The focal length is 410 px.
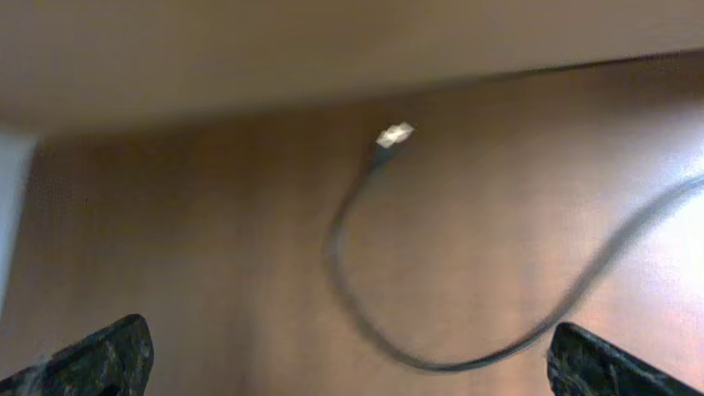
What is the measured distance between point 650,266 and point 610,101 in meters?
0.122

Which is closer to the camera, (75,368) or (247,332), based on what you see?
(75,368)

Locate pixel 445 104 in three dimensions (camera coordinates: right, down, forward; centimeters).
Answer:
(8.1, -8.1, 35.2)

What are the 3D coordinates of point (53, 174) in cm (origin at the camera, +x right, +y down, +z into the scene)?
(-41.0, -3.2, 56.0)

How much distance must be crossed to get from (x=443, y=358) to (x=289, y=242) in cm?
17.0

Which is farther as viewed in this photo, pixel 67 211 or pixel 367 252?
pixel 67 211

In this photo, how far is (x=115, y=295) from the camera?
1.537 feet

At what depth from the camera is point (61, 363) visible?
68mm

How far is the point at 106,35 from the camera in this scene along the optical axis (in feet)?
1.050

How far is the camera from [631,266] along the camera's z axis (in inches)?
10.94

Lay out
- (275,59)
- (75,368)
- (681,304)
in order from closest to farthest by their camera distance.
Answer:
(75,368), (681,304), (275,59)

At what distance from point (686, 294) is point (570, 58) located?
0.183 meters

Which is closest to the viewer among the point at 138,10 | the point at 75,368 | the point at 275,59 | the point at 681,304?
the point at 75,368

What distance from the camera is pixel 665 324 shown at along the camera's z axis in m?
0.265

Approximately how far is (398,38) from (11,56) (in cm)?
34.2

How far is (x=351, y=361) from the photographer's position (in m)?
0.343

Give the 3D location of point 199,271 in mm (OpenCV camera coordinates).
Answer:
(-158, 77, 425)

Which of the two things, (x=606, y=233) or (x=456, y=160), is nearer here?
(x=606, y=233)

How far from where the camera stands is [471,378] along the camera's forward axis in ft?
1.000

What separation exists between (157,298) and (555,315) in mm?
388

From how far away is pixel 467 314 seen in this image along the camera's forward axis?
1.030ft

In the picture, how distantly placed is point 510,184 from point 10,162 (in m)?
0.657

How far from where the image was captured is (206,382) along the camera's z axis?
0.397m
